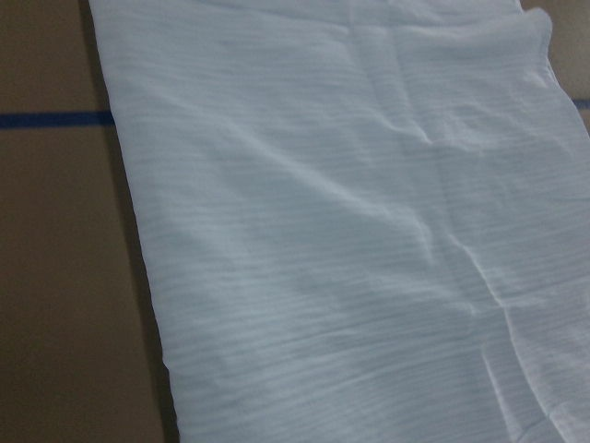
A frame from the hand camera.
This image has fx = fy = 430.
<question>depth from camera for the surface at [201, 93]
Measure in centimetres. No need to be exact. Format: JSON</question>
<answer>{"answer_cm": 25}</answer>
<question>The shirt @ [350, 232] is how far from the surface at [465, 101]? Measure in centimetres. No need to be exact. Format: JSON</question>
<answer>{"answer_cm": 14}</answer>
<question>How far is the shirt @ [350, 232] from me, looking through this camera? Measure in centimetres. No need to be exact. Format: JSON</question>
<answer>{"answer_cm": 26}</answer>
<question>how far between the surface at [412, 61] and the surface at [320, 257]
Measure in centimetres. No need to be exact. Format: JSON</question>
<answer>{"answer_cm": 16}</answer>
<question>distance from camera to the surface at [465, 101]? Measure in centimetres. No need to be exact. Format: JSON</question>
<answer>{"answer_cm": 31}</answer>
<question>is the surface at [412, 61] closer than 22 cm to the camera
Format: JSON</question>
<answer>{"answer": false}</answer>
<question>Judging by depth only, is the surface at [575, 94] nearer to the viewer than the surface at [320, 257]? Format: JSON</question>
<answer>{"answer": false}</answer>
<question>Give the depth of the surface at [246, 222] relative to the camera. Measure in centimetres. No need to be exact. Format: JSON</question>
<answer>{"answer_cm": 24}</answer>
